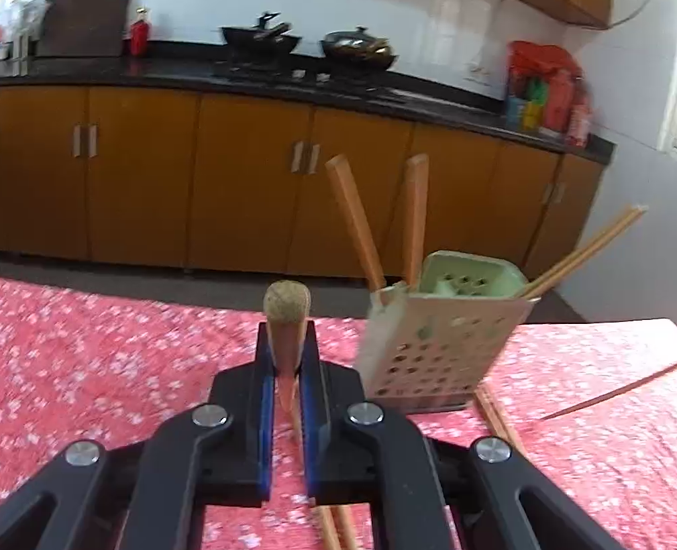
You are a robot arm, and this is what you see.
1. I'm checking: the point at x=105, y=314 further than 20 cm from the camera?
yes
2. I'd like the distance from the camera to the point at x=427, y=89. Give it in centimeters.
I'd say 192 cm.
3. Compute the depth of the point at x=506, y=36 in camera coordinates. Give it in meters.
Roughly 1.86 m.
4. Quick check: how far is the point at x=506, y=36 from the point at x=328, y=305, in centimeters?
approx 173 cm
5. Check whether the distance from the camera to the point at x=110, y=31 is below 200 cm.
yes
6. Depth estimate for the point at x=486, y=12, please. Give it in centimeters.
177 cm or so.
